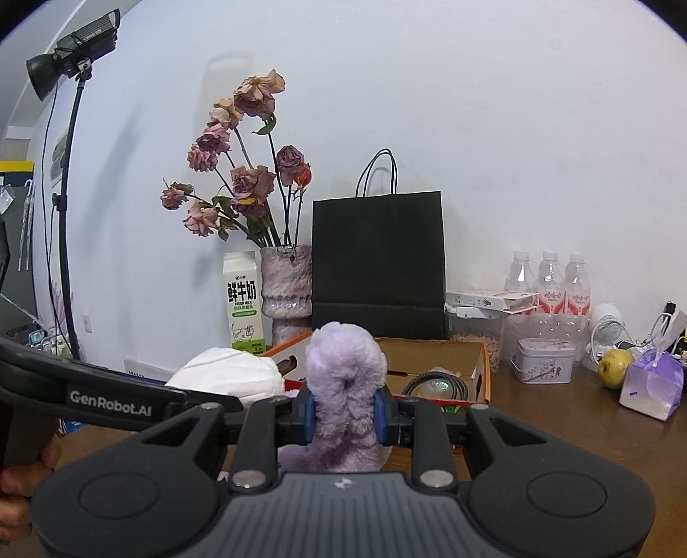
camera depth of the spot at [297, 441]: 0.09 metres
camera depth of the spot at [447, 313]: 0.54 metres
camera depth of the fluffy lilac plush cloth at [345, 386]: 0.12 metres
